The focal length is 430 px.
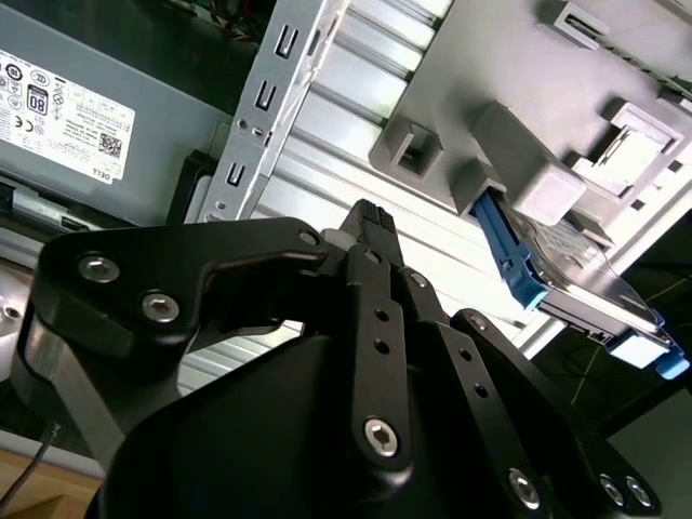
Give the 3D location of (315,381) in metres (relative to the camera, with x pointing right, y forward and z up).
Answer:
(-0.005, 0.079, -0.023)

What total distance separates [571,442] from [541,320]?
0.39m

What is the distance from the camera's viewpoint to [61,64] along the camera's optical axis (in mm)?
183

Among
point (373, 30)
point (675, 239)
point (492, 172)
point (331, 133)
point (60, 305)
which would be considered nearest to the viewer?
point (60, 305)

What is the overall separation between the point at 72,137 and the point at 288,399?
0.19 m

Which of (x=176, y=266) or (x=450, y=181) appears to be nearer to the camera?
(x=176, y=266)

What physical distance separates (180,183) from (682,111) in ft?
1.17

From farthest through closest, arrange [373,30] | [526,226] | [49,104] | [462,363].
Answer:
[373,30] > [526,226] > [49,104] > [462,363]

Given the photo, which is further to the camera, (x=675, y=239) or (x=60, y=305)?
(x=675, y=239)

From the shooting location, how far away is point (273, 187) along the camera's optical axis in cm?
38.1

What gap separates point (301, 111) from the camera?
13.50 inches

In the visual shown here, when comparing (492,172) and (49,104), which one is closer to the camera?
(49,104)

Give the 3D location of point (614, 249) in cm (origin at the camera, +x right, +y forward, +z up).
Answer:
(25.2, 39.6, 0.8)

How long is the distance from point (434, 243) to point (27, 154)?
1.026 feet

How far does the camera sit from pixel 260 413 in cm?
6.8

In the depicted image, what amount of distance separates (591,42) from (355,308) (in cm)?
28.8

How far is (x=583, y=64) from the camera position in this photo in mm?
307

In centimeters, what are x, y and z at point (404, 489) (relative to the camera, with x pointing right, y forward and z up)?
(0.9, 6.6, -3.6)

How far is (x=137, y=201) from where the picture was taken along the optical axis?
21.6 centimetres

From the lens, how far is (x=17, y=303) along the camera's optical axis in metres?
0.44

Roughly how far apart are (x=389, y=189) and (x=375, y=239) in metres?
0.25

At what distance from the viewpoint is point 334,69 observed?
1.065 feet

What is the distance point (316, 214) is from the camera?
39.4 cm
